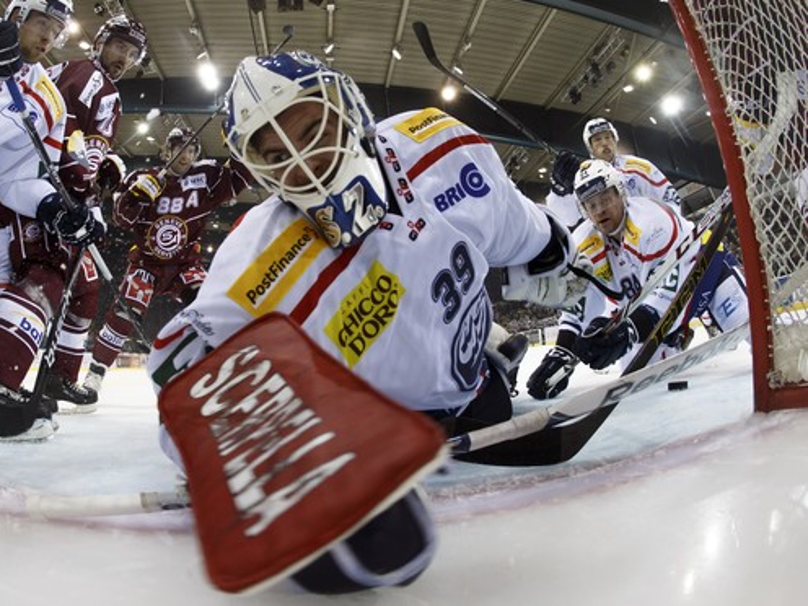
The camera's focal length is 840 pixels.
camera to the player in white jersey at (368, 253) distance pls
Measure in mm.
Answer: around 1471 mm
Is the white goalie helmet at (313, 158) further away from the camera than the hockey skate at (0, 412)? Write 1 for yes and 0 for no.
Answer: 0
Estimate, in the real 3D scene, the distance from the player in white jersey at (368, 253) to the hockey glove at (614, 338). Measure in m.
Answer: around 1.109 m
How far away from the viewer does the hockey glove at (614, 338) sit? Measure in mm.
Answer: around 2301 mm
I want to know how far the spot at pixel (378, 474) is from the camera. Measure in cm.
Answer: around 88.0 cm
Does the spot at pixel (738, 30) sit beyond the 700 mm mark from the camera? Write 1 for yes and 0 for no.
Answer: 1
